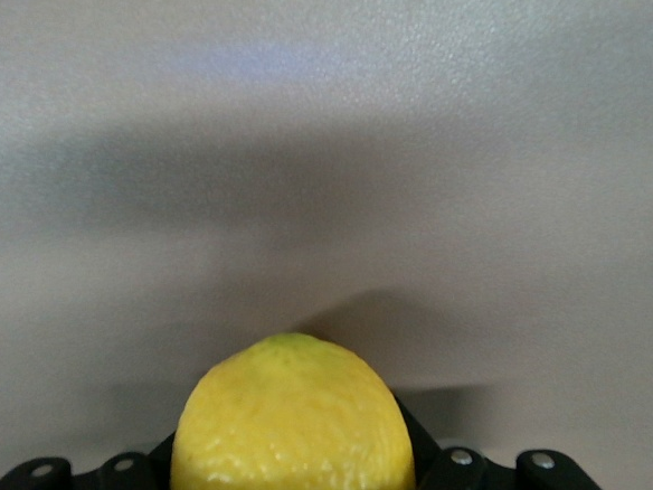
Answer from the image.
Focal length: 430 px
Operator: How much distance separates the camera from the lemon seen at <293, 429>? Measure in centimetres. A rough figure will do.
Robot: Approx. 9 centimetres
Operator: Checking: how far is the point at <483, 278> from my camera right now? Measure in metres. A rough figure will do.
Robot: Approx. 0.13 metres
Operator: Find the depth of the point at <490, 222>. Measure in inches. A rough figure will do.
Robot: Approx. 5 inches
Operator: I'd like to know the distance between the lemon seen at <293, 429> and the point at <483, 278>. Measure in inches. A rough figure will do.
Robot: Approx. 3 inches
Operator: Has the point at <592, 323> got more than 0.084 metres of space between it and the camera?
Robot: Yes
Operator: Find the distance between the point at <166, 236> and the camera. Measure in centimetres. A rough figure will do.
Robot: Approx. 13 centimetres
